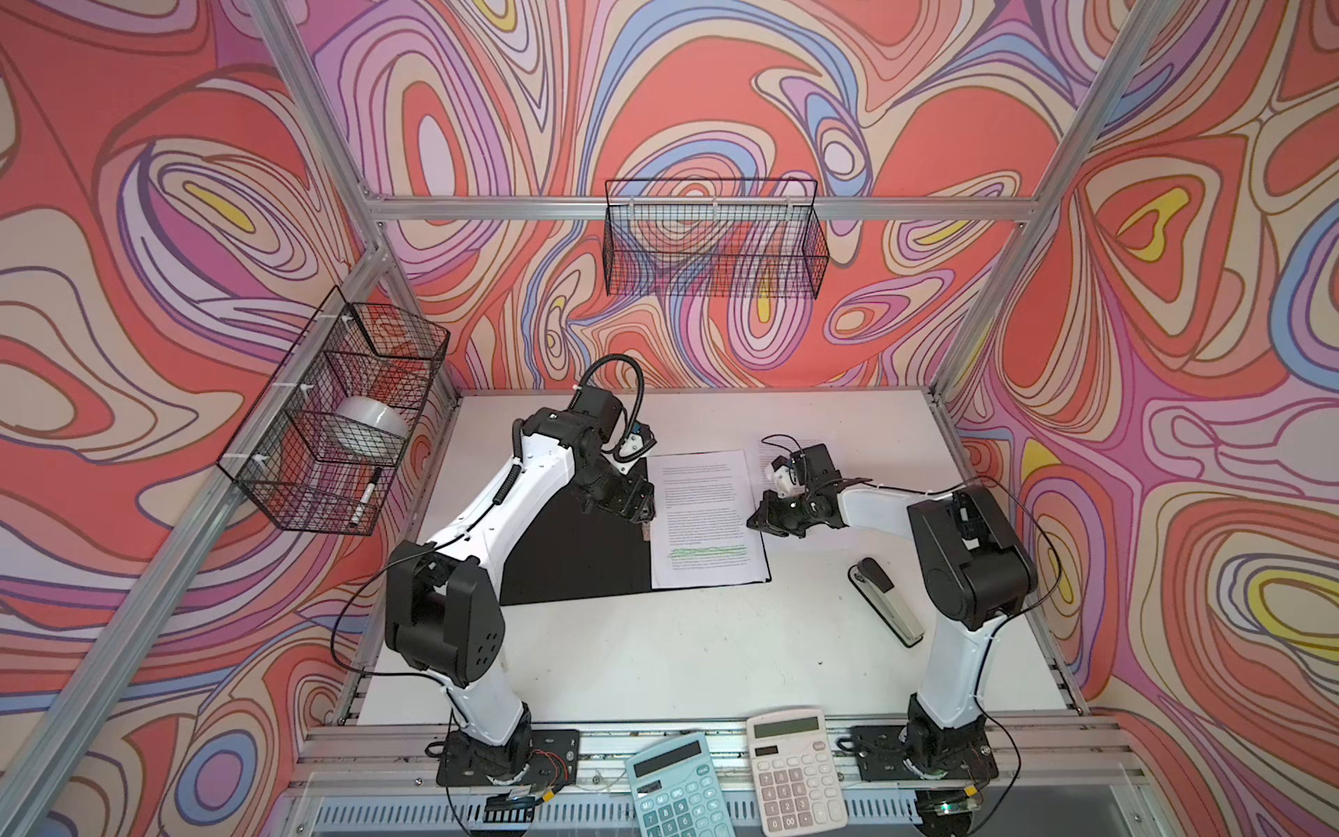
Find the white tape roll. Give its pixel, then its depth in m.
(395, 420), 0.755 m
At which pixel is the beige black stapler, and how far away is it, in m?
(867, 572), 0.897 m
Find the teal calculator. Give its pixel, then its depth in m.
(677, 789), 0.700 m
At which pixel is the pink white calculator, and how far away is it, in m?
(798, 787), 0.709 m
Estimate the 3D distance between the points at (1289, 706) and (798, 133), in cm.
98.3
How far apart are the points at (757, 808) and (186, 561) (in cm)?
76.3
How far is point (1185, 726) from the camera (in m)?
0.675
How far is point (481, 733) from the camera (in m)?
0.606
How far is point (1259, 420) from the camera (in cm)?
58.3
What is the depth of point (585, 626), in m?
0.883
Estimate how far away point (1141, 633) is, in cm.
73.5
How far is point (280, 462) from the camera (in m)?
0.693
